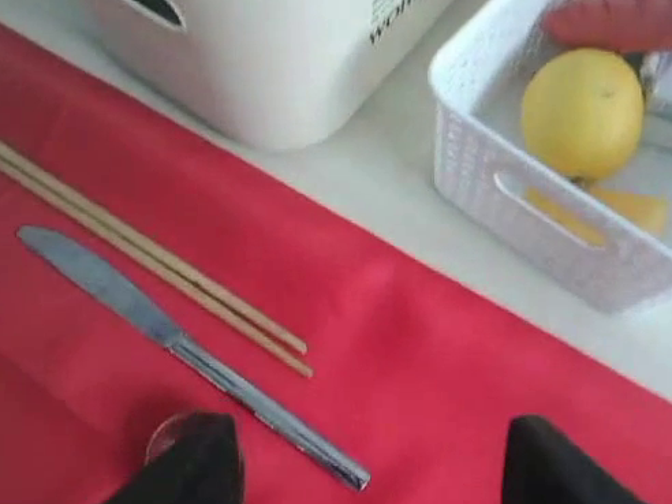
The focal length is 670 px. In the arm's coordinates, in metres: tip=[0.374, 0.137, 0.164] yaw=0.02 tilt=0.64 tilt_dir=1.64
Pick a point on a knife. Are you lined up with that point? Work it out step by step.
Knife: pixel (196, 357)
Going straight down, the gripper lands at: (377, 468)
Gap right in the picture ≈ -0.085 m
Gap up in the picture ≈ 0.049 m
Picture right, in the arm's axes = (cos(yaw), sin(yaw)) = (cos(0.02), sin(0.02)) = (1.000, 0.020)
Picture up, in the arm's axes = (-sin(yaw), cos(yaw)) = (-0.020, 1.000)
Move = gap right × picture right + gap up × picture up = -0.085 × (1.000, 0.020) + 0.049 × (-0.020, 1.000) = (-0.086, 0.047) m
Goal = tip + move = (0.374, 0.137) + (-0.086, 0.047) = (0.288, 0.184) m
Distance to move = √((-0.086)² + 0.047²) = 0.098 m
Lined up (within 0.02 m)? 0.098 ≥ 0.02, so no
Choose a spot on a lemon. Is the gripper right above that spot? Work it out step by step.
Lemon: pixel (583, 112)
Going straight down, the gripper lands at: (377, 468)
Gap right in the picture ≈ 0.091 m
Gap up in the picture ≈ 0.155 m
Picture right, in the arm's axes = (cos(yaw), sin(yaw)) = (cos(0.02), sin(0.02)) = (1.000, 0.020)
Picture up, in the arm's axes = (-sin(yaw), cos(yaw)) = (-0.020, 1.000)
Move = gap right × picture right + gap up × picture up = 0.091 × (1.000, 0.020) + 0.155 × (-0.020, 1.000) = (0.088, 0.157) m
Goal = tip + move = (0.374, 0.137) + (0.088, 0.157) = (0.462, 0.294) m
Distance to move = √(0.088² + 0.157²) = 0.180 m
Lined up (within 0.02 m)? 0.180 ≥ 0.02, so no
